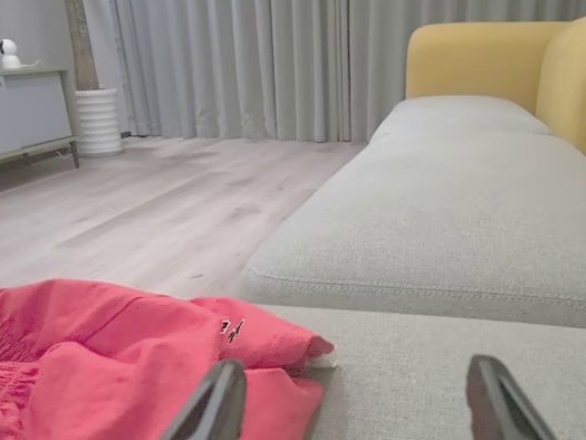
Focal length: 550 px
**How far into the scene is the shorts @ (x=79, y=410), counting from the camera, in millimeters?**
239 mm

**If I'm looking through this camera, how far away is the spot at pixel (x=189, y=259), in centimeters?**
169.1 cm

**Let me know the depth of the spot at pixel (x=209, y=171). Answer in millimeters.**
2979 mm

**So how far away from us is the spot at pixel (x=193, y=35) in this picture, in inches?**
157.2 in

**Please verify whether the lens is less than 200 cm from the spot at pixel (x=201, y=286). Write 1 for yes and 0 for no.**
1

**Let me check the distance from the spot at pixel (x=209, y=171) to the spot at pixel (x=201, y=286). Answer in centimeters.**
155.7 cm

